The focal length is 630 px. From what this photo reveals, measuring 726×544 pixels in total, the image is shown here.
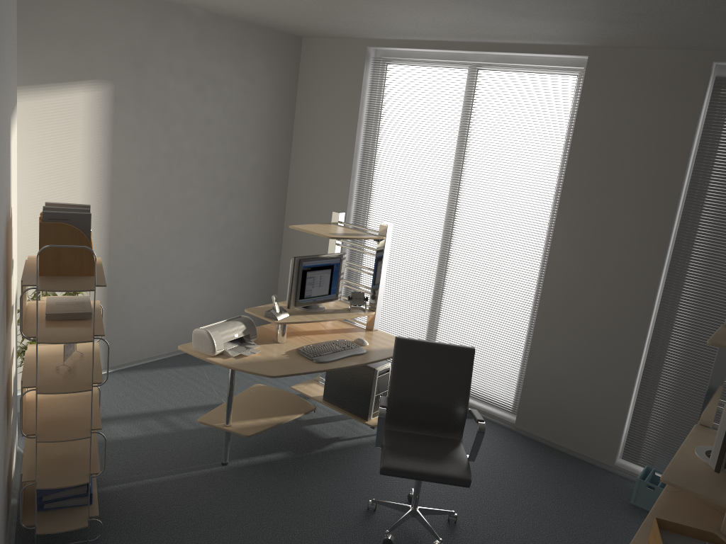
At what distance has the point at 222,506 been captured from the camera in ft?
12.1

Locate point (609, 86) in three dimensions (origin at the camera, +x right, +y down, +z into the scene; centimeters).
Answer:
(172, -130, 440)

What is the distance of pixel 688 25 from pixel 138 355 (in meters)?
4.70

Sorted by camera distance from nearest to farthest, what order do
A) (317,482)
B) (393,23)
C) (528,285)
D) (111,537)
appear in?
(111,537), (317,482), (393,23), (528,285)

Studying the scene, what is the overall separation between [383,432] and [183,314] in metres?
2.70

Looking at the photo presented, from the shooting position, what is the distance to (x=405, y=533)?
3.65 meters

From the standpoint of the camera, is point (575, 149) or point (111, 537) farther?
point (575, 149)

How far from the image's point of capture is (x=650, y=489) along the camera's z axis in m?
4.18

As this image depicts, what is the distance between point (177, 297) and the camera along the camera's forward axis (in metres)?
5.63

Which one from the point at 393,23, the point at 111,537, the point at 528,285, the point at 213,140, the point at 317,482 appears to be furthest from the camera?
the point at 213,140

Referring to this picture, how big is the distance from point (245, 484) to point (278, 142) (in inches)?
135

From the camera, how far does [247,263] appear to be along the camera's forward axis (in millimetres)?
6212

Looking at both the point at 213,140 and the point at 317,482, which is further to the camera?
the point at 213,140

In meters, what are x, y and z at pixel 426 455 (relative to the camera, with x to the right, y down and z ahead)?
(0.35, 1.01, 3.46)

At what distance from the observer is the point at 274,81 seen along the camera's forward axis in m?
5.92

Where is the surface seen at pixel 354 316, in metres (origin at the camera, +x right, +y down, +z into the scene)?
(-0.06, 0.33, 4.62)

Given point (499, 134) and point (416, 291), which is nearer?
point (499, 134)

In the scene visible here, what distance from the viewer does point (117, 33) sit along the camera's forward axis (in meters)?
4.61

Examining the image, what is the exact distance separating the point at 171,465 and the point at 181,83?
300 cm

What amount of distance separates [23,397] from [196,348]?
109cm

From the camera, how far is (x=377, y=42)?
218 inches

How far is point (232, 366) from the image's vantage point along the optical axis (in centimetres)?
384

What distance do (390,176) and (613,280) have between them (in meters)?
2.24
